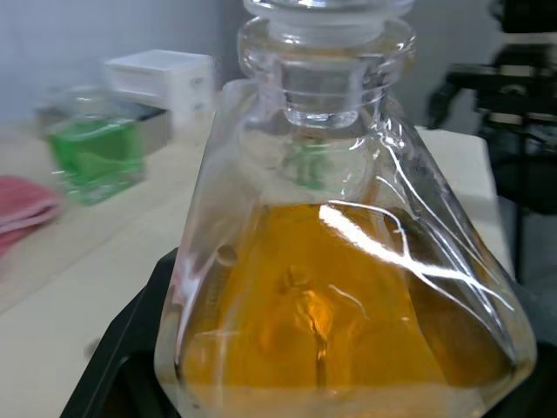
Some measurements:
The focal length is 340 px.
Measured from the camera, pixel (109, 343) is 6 centimetres away.
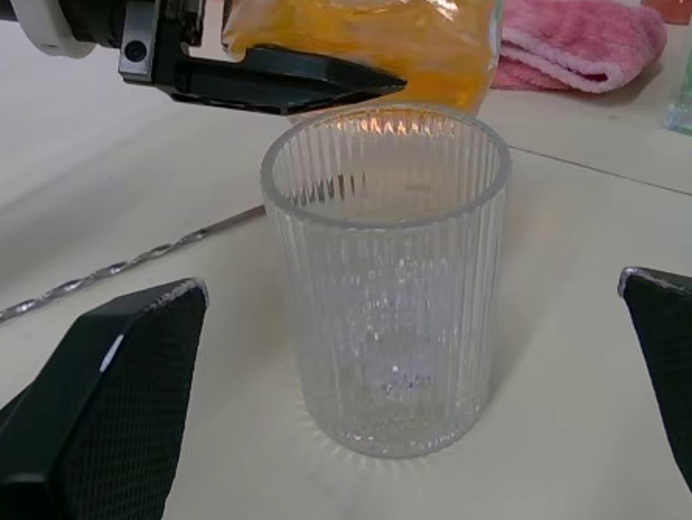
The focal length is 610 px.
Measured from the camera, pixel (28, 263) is 30 centimetres away.
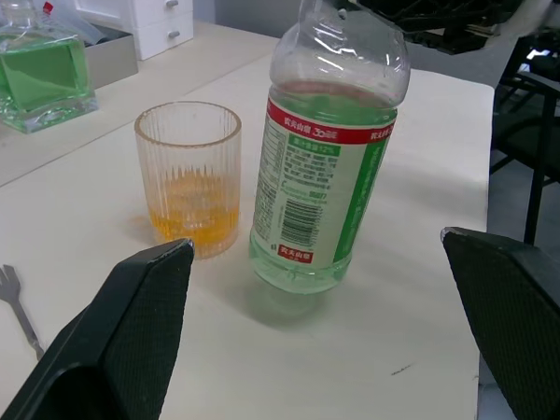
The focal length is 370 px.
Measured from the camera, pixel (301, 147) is 18 centimetres away.
